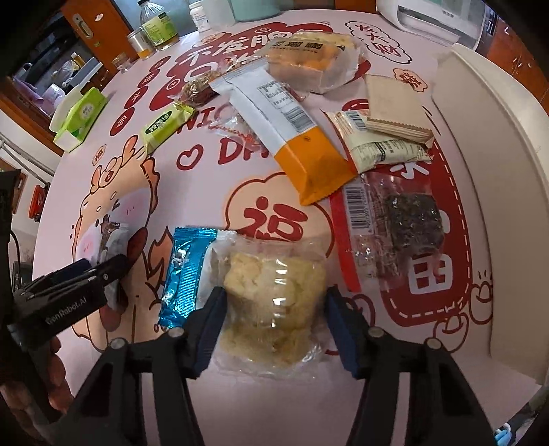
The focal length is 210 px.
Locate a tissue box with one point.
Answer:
(82,117)

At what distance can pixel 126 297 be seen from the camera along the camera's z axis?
0.152m

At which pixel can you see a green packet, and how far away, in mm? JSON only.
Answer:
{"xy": [165, 127], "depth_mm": 182}

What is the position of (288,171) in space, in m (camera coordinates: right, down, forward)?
(0.009, -0.045, 0.142)

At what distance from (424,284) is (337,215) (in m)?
0.082

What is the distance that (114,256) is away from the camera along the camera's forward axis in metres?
0.148

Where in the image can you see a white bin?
[487, 165]

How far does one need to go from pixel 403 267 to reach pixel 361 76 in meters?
0.217

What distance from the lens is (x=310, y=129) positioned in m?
0.129

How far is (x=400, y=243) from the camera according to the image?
119 mm

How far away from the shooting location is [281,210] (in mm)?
149

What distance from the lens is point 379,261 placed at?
5.02 inches

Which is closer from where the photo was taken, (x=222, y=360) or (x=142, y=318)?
(x=222, y=360)

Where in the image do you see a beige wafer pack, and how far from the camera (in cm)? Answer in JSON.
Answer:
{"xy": [395, 106], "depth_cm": 12.8}

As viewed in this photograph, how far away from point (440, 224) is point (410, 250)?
0.030 m

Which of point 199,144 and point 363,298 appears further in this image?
point 199,144

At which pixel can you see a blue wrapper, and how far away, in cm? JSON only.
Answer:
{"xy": [185, 271], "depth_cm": 12.5}

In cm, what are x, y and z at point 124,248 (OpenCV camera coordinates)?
(-14.0, 1.2, 15.8)

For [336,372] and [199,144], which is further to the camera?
[199,144]

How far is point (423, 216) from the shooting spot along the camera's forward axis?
0.376 ft

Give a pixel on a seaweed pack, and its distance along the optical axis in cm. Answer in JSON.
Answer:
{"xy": [398, 223], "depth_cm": 12.3}

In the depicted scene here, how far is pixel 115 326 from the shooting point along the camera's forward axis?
147 millimetres

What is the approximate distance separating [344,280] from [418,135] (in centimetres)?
12.0
